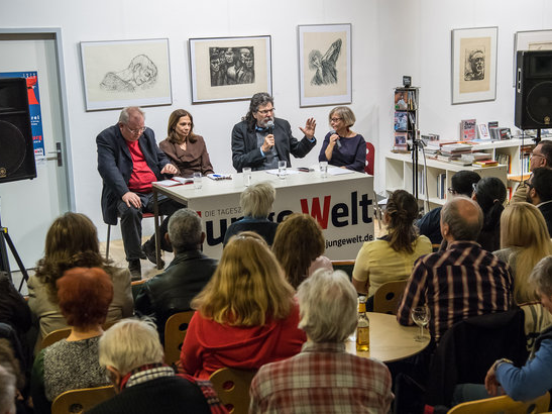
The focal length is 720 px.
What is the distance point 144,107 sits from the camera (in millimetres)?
7603

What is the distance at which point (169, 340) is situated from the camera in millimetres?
3523

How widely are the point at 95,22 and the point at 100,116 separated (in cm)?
93

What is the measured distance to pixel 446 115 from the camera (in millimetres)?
9190

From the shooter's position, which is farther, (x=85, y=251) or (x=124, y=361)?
(x=85, y=251)

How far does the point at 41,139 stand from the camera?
7.18 metres

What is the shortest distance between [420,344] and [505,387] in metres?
0.64

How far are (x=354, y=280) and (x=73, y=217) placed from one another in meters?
1.57

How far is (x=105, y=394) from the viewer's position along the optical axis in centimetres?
268

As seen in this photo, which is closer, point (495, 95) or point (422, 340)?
point (422, 340)

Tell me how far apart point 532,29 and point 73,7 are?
5921 mm

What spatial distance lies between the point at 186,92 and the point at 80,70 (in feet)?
3.76

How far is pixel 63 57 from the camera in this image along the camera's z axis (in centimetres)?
710

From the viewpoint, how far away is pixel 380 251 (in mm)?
3991

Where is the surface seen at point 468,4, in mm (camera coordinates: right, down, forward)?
(2439, -2561, 9008)

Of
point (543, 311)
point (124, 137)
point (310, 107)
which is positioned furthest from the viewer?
point (310, 107)

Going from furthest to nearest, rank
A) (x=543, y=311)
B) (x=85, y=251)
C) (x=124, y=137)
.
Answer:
(x=124, y=137), (x=85, y=251), (x=543, y=311)

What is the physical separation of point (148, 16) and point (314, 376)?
232 inches

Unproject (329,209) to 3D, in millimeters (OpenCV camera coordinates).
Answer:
(477, 22, 6400)

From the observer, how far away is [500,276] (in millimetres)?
3273

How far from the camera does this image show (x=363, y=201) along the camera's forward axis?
21.4 ft

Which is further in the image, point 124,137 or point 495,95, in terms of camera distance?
point 495,95

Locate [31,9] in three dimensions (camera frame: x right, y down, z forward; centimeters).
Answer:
(-230, -186, 689)
